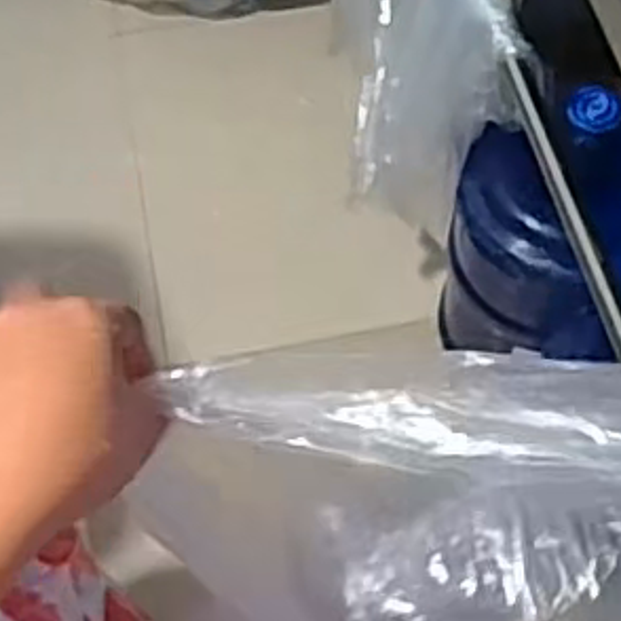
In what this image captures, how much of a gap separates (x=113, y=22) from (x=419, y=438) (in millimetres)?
1556

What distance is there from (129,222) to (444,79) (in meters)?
0.75

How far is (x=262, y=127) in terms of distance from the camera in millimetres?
1828

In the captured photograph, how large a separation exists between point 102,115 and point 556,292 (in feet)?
2.83

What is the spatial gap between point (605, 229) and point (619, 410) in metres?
0.81

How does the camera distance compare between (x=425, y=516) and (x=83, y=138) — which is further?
(x=83, y=138)

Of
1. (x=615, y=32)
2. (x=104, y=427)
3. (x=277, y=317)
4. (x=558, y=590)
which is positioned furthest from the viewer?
(x=277, y=317)

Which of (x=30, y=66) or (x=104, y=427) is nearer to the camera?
(x=104, y=427)

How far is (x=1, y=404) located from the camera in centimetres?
39.6

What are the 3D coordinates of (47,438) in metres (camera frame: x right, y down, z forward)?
(-0.085, 0.042, 0.392)

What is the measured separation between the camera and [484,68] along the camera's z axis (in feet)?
3.75

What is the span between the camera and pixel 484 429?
0.43 metres

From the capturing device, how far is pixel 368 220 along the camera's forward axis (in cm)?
167.9

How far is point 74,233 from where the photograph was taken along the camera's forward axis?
186.3 cm

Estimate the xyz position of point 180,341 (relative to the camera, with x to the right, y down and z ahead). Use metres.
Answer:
(-0.182, 0.044, 1.683)

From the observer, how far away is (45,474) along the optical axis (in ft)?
1.26

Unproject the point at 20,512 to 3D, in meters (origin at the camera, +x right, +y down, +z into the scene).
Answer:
(-0.090, 0.063, 0.375)

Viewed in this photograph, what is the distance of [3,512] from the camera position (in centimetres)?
37.2

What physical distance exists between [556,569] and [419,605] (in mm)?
61

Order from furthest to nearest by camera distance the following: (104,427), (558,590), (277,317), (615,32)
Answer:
(277,317) > (615,32) > (558,590) > (104,427)

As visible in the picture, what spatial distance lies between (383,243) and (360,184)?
0.31m

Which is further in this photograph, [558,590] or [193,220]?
[193,220]

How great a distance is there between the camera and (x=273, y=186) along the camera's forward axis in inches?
70.14
